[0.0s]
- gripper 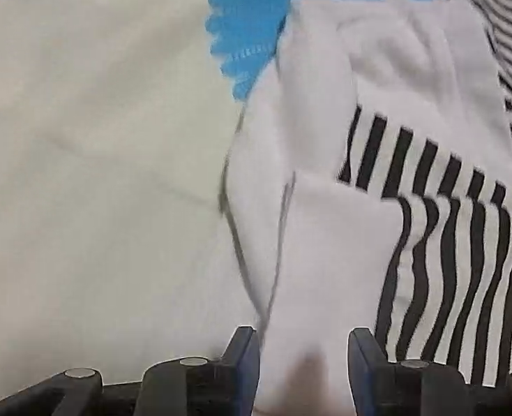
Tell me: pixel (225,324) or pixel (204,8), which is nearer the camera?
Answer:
pixel (225,324)
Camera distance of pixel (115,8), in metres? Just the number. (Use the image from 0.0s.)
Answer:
0.291
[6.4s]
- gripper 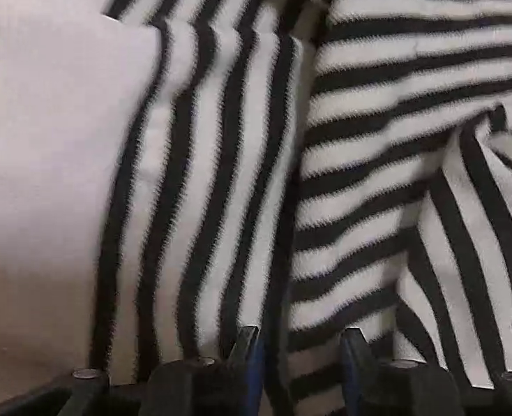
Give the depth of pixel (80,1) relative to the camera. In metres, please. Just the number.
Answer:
0.176
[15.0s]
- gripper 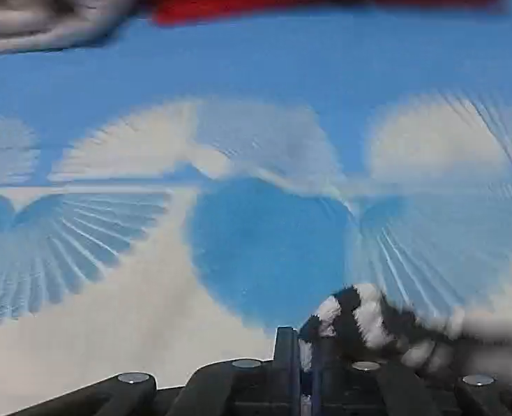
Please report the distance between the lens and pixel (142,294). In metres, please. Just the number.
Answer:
0.332
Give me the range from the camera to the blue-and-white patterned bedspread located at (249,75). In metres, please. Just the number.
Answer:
0.571
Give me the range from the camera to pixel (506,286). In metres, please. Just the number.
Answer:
0.303
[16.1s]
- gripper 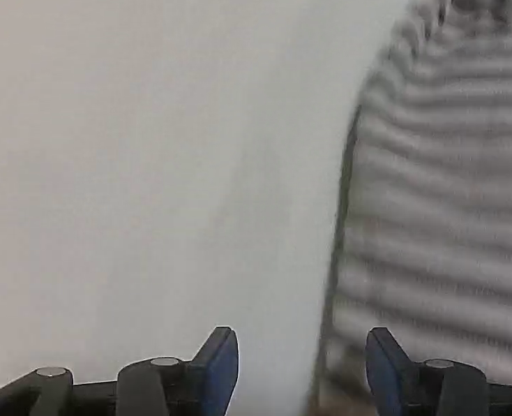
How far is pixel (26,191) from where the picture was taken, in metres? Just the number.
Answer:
0.213
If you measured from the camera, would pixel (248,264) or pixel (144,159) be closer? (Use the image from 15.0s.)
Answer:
pixel (248,264)
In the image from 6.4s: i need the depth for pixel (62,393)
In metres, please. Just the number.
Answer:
0.090
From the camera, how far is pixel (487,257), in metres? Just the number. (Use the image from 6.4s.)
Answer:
0.164
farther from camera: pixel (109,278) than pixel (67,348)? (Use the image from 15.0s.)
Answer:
Yes.
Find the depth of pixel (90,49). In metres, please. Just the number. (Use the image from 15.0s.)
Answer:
0.696
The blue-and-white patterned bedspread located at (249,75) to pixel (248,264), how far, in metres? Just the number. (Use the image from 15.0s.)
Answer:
0.293
